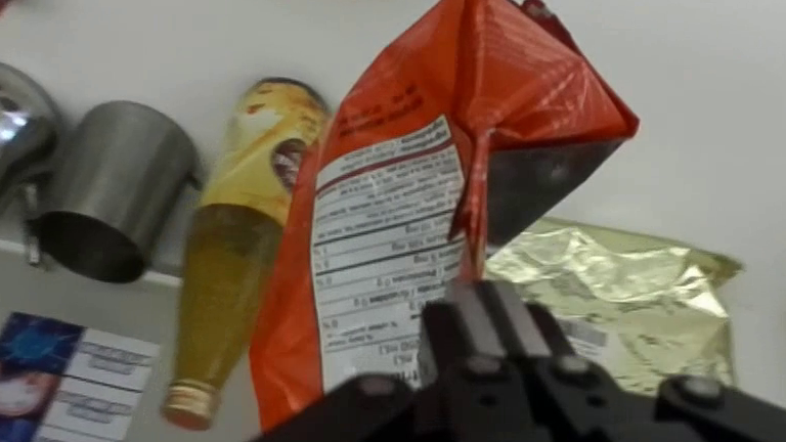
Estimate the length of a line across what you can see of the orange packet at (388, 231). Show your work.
Actual size ≈ 12.7 cm
Edge pixels: (253, 388), (563, 28)
Apparent size = √((563 - 253)² + (388 - 28)²) = 475 px
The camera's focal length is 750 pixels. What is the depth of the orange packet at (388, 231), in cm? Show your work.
Depth = focal length · actual size / apparent size = 750 · 12.7 / 475 = 20.1 cm
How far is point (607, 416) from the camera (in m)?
0.12
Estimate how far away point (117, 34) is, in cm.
58.6
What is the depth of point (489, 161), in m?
0.19
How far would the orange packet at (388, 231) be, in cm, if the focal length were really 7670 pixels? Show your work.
Depth = focal length · actual size / apparent size = 7670 · 12.7 / 475 = 205.1 cm
